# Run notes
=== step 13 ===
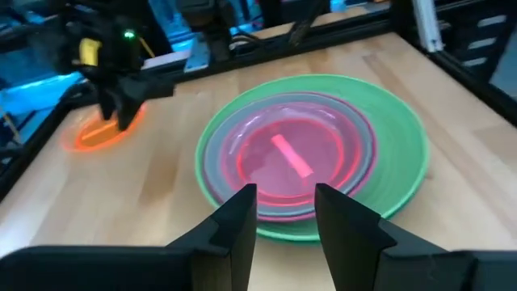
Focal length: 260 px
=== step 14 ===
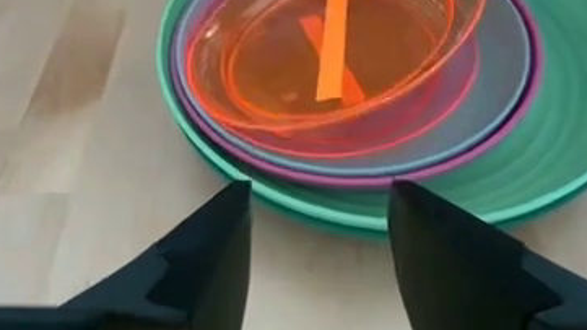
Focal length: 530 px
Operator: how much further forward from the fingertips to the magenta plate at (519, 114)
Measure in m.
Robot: 0.127 m
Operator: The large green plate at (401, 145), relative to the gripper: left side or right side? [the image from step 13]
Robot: right
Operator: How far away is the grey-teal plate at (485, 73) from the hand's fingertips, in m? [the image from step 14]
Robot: 0.185 m
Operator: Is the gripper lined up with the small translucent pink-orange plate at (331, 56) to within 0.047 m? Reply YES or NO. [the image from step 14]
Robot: YES
